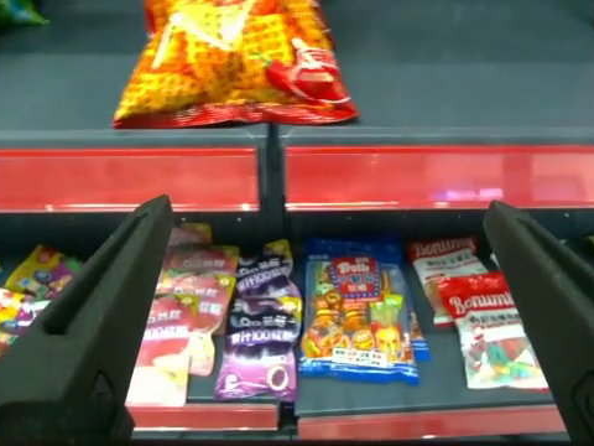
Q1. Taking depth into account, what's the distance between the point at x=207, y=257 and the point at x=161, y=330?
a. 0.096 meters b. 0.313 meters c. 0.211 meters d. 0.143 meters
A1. d

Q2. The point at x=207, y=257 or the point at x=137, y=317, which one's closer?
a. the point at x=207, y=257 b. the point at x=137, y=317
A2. b

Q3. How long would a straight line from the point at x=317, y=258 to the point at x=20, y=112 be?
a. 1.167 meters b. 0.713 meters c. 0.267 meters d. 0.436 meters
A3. d

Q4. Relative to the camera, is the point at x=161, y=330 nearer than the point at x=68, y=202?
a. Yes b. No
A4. b

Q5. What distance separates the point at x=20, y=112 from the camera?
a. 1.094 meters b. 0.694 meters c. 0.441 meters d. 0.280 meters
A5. d

